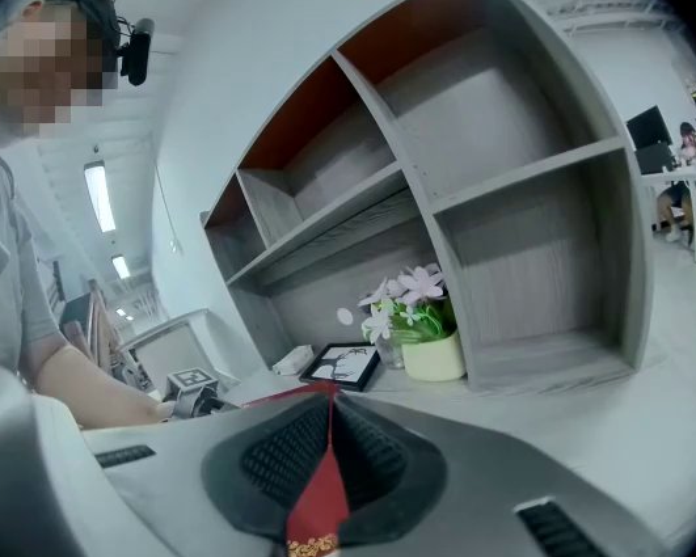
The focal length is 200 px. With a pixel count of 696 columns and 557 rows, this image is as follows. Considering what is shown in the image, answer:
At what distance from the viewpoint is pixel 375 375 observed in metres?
0.393

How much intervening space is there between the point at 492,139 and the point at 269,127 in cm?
37.0

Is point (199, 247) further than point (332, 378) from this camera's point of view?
Yes

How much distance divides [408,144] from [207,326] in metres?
1.650

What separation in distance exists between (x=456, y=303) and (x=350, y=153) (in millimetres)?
334

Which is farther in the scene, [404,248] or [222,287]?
[222,287]

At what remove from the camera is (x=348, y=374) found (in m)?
0.412

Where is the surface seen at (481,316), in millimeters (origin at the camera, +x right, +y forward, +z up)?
(246, 323, -67)

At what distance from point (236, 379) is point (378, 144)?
1.630 metres

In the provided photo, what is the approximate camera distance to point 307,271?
52.8 centimetres

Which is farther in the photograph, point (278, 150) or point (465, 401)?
point (278, 150)

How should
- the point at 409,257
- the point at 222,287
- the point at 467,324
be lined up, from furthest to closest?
the point at 222,287 > the point at 409,257 > the point at 467,324

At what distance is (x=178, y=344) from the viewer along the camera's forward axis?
77.0 cm

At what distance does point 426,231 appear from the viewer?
34.1cm

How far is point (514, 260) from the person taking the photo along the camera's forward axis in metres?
0.272

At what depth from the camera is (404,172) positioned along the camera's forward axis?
0.705 feet

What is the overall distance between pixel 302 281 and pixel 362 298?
0.192 m

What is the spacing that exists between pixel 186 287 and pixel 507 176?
6.476 feet

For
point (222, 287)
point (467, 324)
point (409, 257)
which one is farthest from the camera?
point (222, 287)

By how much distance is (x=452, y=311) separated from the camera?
0.285 meters

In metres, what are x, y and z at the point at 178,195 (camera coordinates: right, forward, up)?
(-1.028, 0.940, 0.526)

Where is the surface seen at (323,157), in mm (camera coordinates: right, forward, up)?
(-51, 394, 262)

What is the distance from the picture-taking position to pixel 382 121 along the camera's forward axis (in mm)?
208
